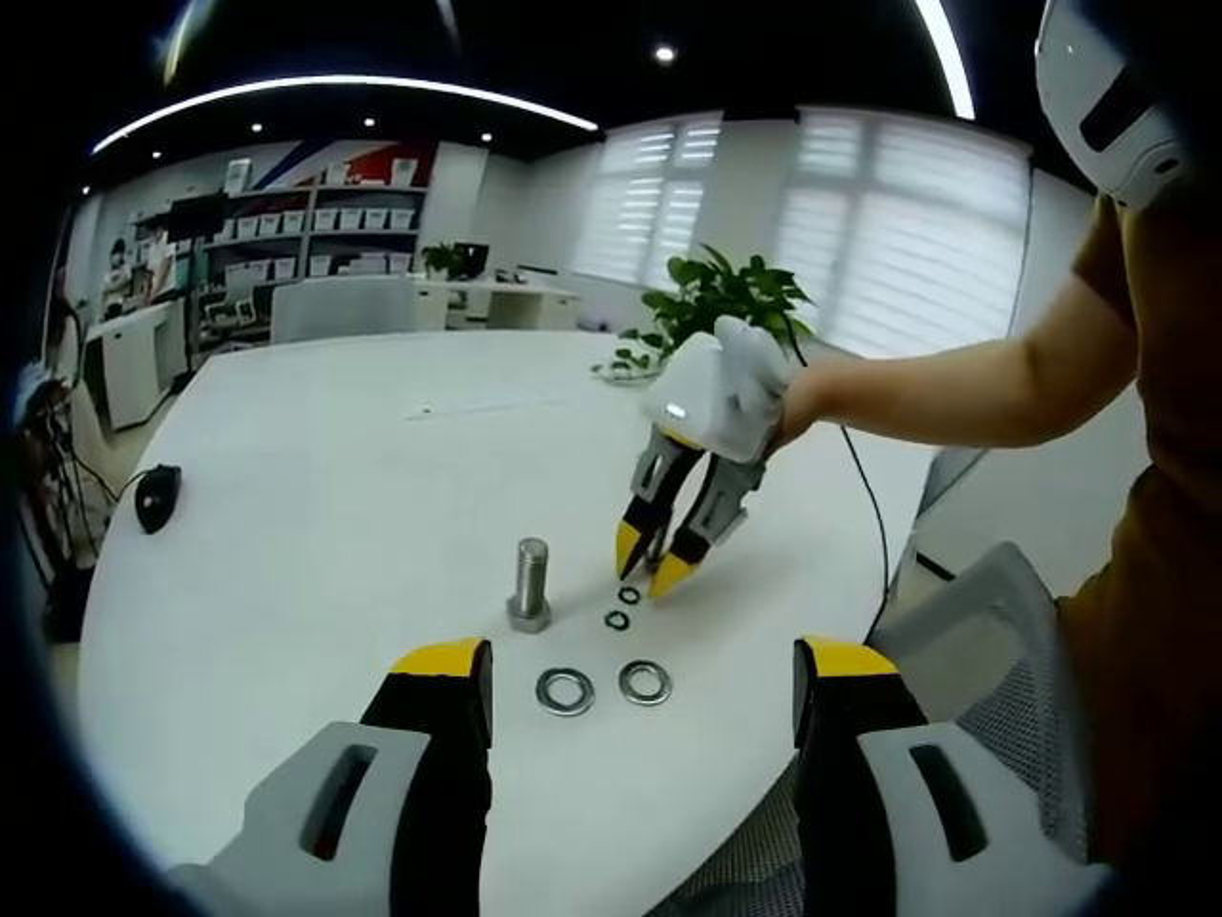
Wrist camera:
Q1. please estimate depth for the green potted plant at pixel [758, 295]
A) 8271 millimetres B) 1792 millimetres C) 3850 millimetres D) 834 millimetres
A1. D)

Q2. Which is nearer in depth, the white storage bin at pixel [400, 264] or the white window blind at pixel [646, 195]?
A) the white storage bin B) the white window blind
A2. B)

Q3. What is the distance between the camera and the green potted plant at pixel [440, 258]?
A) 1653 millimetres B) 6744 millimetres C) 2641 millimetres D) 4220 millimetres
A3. C)

